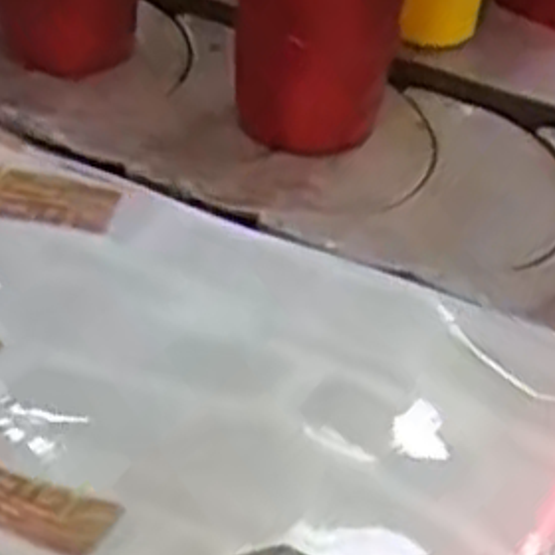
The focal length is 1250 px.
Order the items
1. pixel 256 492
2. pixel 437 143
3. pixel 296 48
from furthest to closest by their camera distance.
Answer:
pixel 437 143, pixel 296 48, pixel 256 492

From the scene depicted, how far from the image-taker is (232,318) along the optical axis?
0.46 meters

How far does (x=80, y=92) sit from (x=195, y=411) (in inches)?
12.07

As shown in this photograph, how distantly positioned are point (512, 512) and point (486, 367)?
6.9cm

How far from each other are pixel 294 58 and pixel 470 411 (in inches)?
9.08

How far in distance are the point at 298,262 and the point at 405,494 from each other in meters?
0.12

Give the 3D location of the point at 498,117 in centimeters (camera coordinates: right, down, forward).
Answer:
(11.7, -8.5, 68.4)

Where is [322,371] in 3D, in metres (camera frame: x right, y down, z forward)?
(0.015, 0.033, 0.442)

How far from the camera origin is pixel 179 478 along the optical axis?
38.9 centimetres

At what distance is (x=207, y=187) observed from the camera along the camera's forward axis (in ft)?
2.02

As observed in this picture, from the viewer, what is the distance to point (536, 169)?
0.65 meters

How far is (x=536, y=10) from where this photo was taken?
81.8 cm

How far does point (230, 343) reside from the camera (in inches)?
17.73

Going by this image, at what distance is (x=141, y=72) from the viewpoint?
2.294 ft

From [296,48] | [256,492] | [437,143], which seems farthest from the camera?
[437,143]

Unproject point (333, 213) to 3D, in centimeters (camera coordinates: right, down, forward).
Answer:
(2.7, -3.1, 61.6)

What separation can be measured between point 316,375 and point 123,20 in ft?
1.09

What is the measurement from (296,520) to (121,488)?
54 millimetres

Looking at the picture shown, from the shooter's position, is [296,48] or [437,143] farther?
[437,143]

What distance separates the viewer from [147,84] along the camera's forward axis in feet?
2.28

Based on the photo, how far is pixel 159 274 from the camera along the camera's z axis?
47.4 cm

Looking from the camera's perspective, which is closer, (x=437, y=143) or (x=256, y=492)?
(x=256, y=492)
